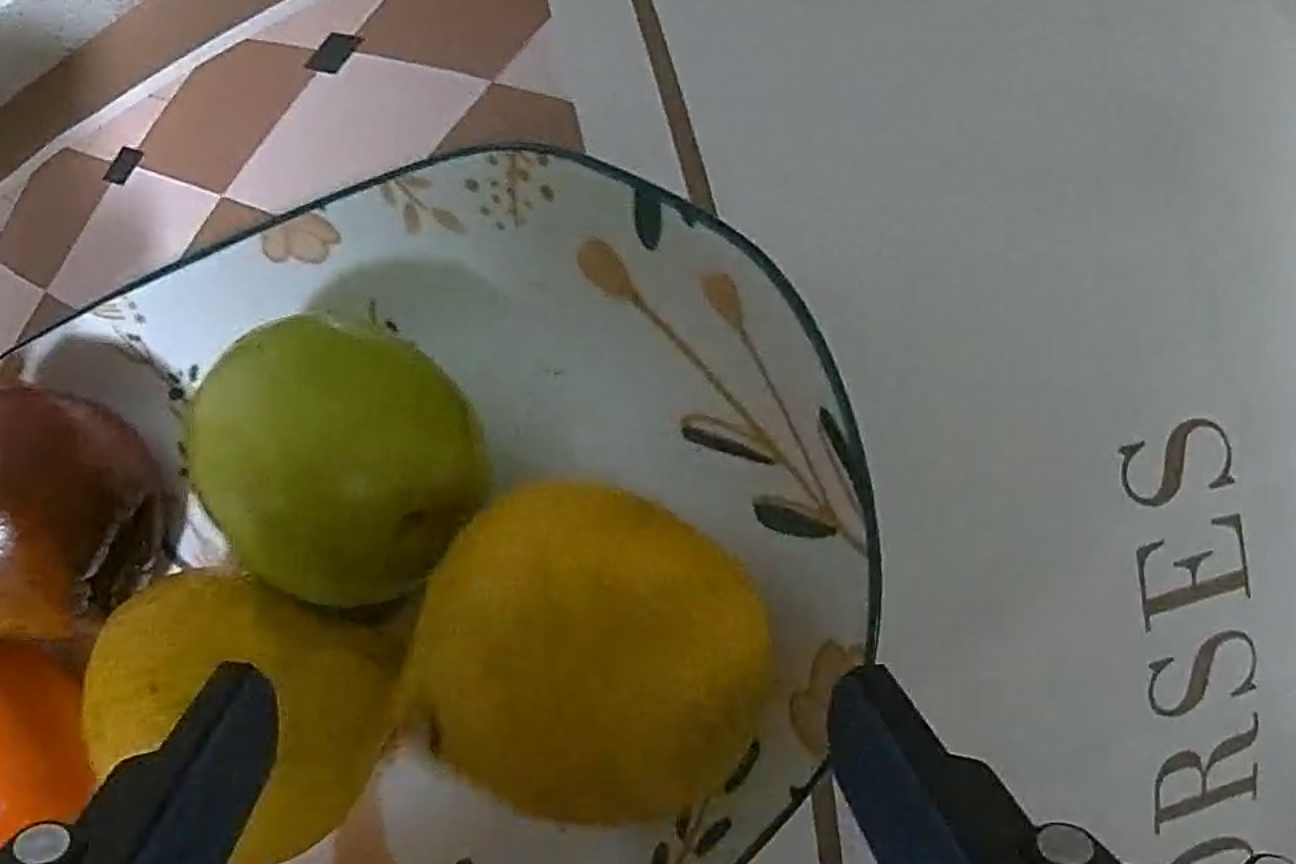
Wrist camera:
(1) Camera-wise, the lemon at (x=588, y=664) or the green apple at (x=336, y=454), which is closer? Answer in a sentence.
Solution: The closer one is the lemon.
(2) Hey, how wide's the lemon at (x=588, y=664), in centimetres? Answer in a sentence.
Solution: It measures about 5.5cm.
